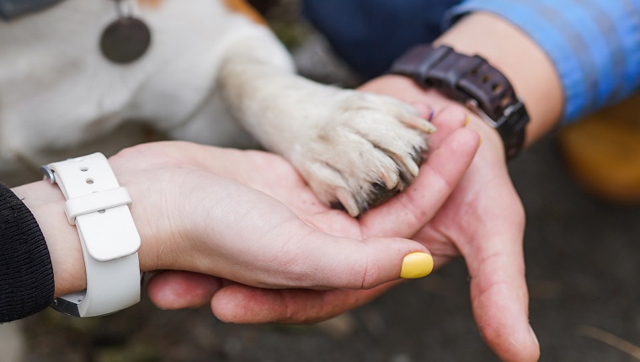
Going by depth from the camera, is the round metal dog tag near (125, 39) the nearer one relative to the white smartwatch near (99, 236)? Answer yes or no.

No

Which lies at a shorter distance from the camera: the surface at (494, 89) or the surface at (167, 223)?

The surface at (167, 223)

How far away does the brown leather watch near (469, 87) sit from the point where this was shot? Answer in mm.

490 mm

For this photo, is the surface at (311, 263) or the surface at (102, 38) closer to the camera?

The surface at (311, 263)

